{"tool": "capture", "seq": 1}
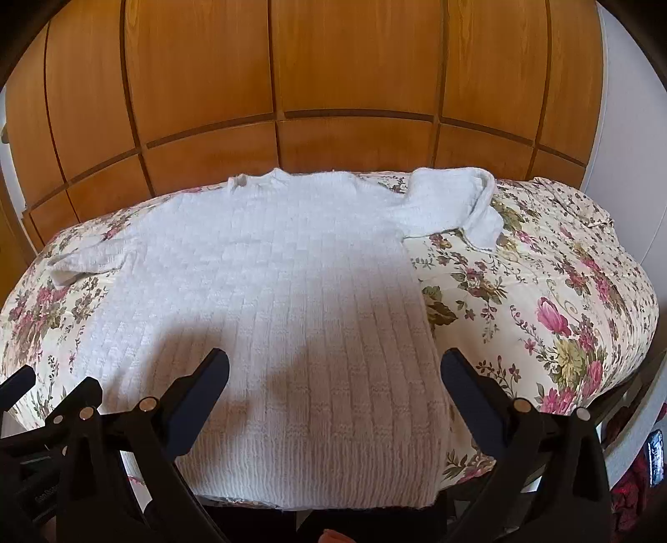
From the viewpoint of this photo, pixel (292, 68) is 40.9 centimetres away.
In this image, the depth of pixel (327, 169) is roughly 59.6 centimetres.
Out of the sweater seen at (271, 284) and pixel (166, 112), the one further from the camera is pixel (166, 112).
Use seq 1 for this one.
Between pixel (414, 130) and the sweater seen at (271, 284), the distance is 52.7 centimetres.
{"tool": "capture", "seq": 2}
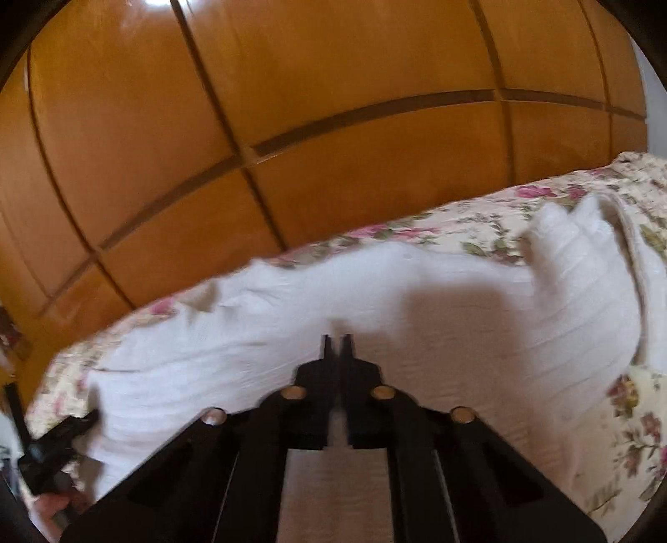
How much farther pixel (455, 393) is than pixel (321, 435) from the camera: 5.2 centimetres.
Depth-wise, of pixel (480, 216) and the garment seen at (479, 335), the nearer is the garment seen at (479, 335).
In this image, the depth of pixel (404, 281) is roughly 17.8 centimetres.
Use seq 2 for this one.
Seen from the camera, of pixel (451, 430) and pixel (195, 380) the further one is pixel (195, 380).
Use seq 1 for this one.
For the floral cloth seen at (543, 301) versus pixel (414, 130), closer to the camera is the floral cloth seen at (543, 301).
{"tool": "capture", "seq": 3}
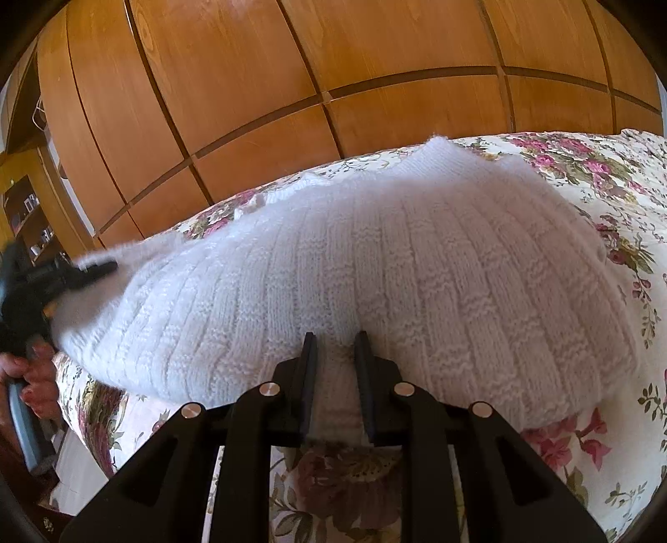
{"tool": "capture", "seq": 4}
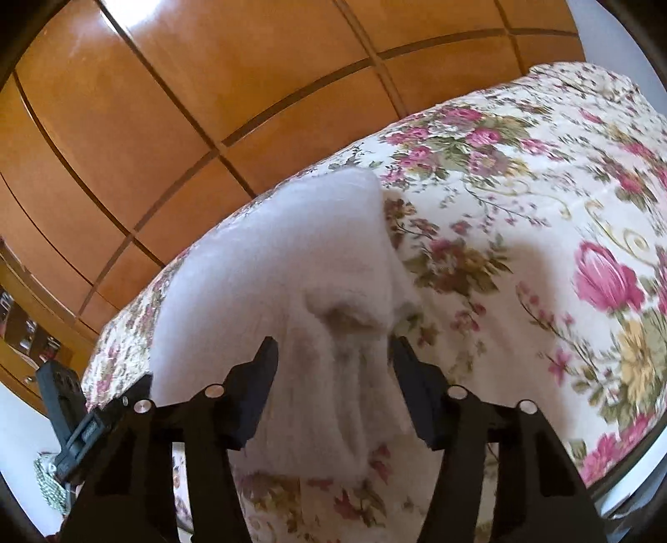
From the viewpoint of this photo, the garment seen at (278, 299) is 15.5 centimetres away.
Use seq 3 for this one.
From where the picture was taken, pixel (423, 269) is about 11.5 centimetres away.
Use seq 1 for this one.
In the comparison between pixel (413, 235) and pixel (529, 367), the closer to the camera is pixel (529, 367).
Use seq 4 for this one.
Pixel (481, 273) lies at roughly 15.2 centimetres from the camera.
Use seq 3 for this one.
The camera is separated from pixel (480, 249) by 11.2 centimetres.
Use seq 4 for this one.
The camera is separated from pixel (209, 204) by 55.7 centimetres.
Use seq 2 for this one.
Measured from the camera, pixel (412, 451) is 5.3 centimetres away.
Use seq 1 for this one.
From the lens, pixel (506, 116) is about 47.9 centimetres away.
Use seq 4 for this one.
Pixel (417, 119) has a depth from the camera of 37.2 centimetres.
